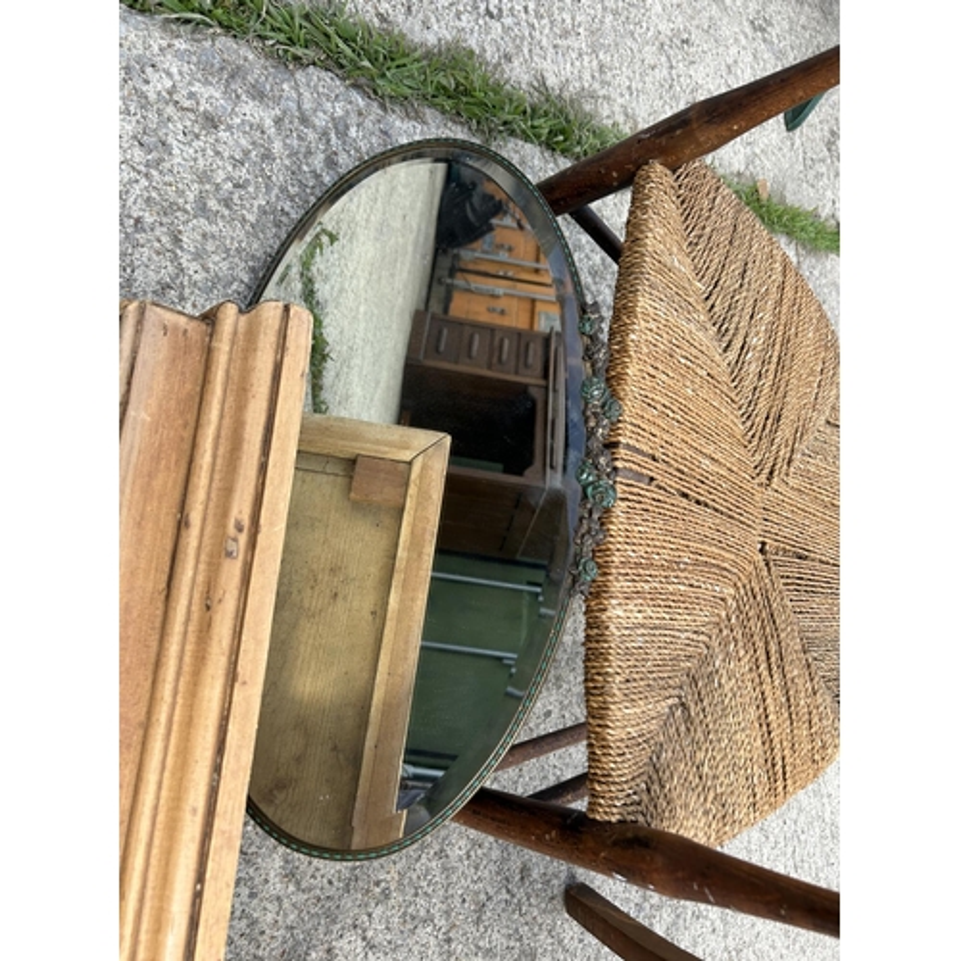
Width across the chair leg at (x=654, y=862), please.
1.3 in
